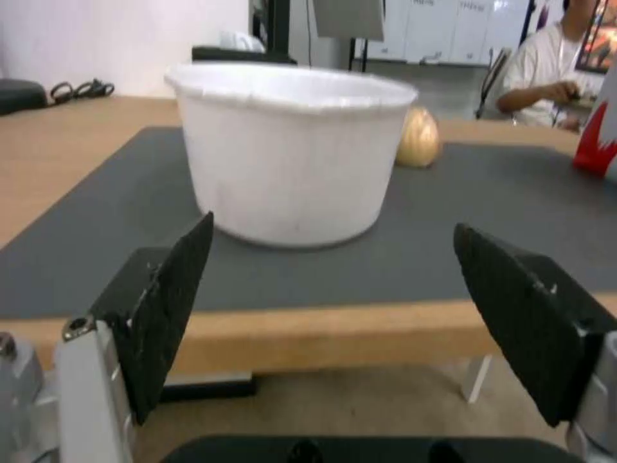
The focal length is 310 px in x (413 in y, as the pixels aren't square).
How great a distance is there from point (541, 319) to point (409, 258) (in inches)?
7.89

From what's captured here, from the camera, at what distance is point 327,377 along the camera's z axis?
47.75 inches

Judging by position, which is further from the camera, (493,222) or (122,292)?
(493,222)

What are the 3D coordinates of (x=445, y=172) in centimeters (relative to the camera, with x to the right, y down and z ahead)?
(21.1, -7.1, 47.5)

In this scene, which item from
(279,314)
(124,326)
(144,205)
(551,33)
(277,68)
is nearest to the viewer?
(124,326)

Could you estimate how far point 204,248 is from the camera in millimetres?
125

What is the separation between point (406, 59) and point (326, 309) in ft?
9.77

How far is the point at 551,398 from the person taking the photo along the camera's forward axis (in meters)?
0.08

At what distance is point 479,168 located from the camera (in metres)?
0.51

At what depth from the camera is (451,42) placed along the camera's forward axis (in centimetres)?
280.4

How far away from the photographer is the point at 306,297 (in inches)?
9.00

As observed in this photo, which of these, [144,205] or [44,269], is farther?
[144,205]

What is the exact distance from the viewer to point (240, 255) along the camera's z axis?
0.26 m

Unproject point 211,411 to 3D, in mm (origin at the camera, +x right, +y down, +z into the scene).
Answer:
(-333, 457, 1070)

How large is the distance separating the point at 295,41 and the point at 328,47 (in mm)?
299

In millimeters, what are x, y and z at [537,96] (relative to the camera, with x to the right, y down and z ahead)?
(1255, -565, 1674)

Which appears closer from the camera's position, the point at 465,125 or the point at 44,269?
the point at 44,269

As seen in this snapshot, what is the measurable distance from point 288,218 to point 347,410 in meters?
0.99

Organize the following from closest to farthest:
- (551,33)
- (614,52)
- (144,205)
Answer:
(144,205), (614,52), (551,33)

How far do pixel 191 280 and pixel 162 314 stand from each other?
2.1cm

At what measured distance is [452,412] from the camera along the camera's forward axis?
1.13 meters

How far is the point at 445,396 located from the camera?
1.19 meters

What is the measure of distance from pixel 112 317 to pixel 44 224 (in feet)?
0.88
